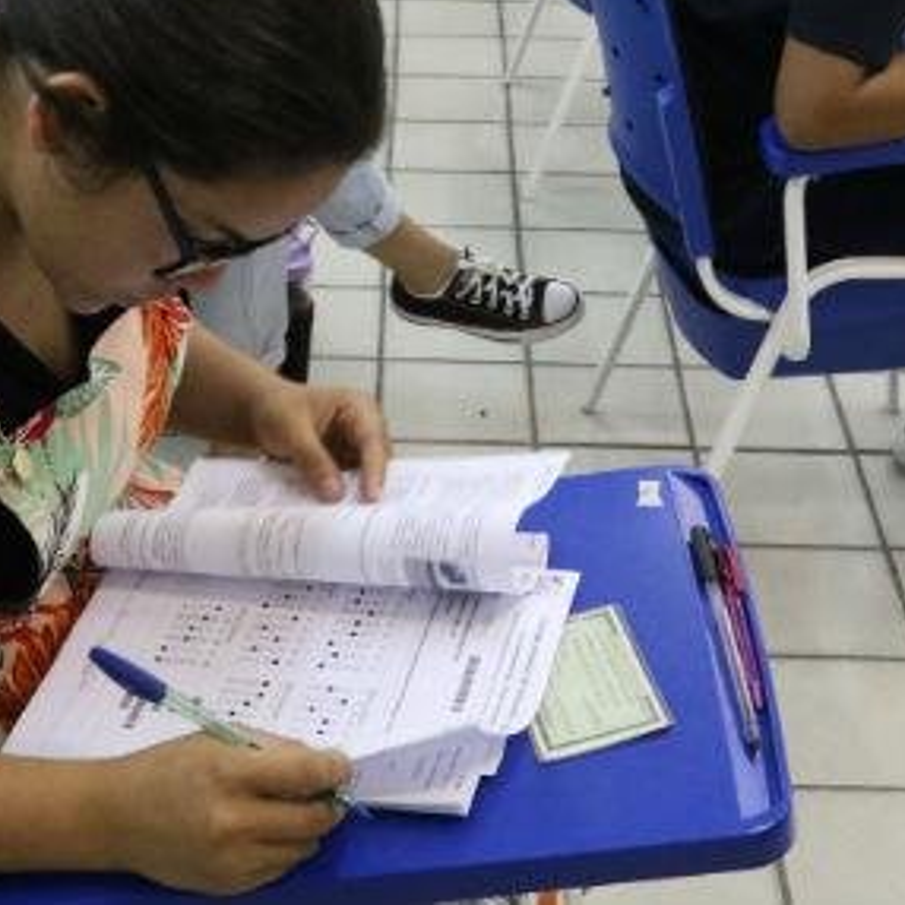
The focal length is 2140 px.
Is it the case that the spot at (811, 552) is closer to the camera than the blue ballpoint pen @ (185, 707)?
nope
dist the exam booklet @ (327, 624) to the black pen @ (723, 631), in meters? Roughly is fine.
About 0.18 meters.
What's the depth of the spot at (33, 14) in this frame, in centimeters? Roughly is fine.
Approximately 89 centimeters.
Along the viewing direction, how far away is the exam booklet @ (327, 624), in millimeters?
Estimated at 999 millimeters.
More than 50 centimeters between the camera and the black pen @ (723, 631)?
yep
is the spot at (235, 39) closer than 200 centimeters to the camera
yep
